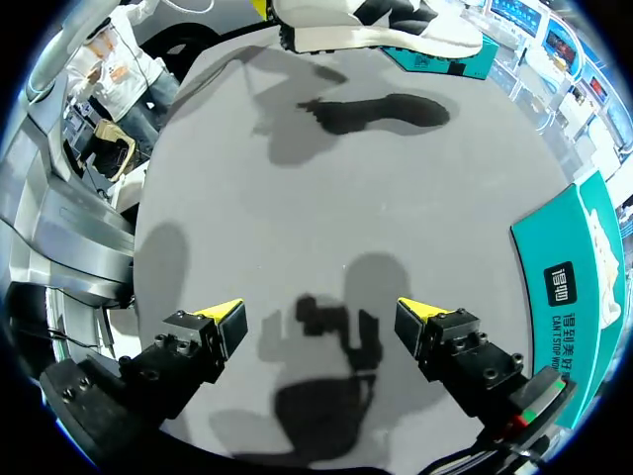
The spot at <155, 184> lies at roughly 30.8cm from the camera.
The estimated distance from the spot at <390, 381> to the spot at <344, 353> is 6.5cm.
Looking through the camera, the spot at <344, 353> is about 19.7cm away.
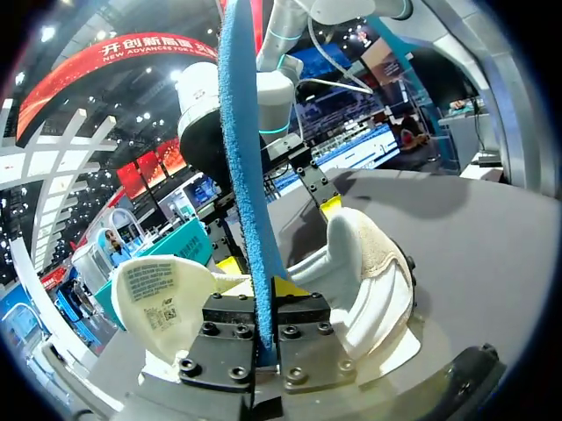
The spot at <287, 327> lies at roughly 6.4cm from the camera.
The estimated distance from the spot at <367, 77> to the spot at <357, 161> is 284.5cm.
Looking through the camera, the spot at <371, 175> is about 47.7cm away.
